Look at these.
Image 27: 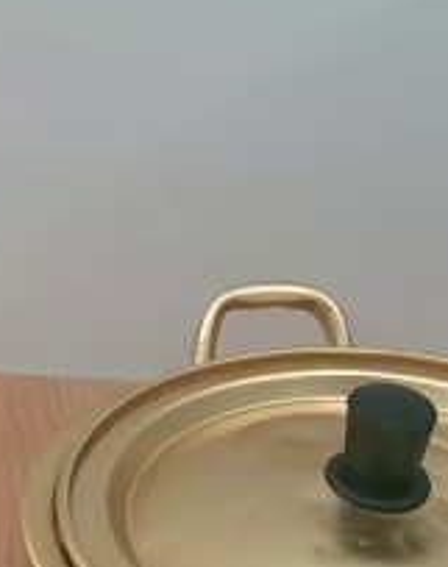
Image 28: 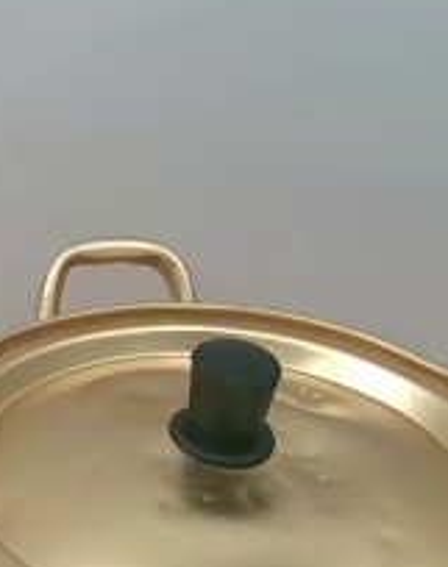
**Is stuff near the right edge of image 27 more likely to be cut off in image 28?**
No.

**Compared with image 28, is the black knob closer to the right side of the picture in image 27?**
Yes.

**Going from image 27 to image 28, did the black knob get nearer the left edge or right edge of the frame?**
Left edge.

